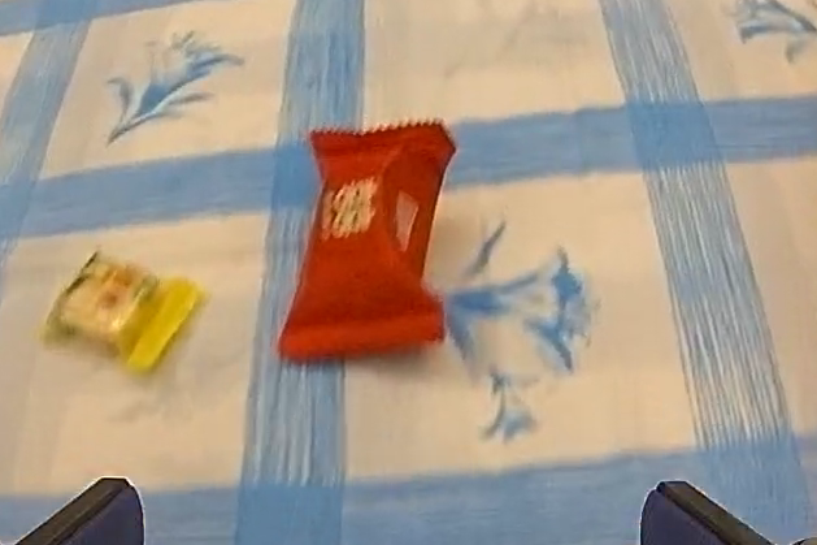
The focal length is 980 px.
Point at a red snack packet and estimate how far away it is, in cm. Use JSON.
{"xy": [363, 298], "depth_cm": 24.9}
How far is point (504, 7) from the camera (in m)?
0.34
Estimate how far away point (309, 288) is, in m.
0.25
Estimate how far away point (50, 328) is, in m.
0.28
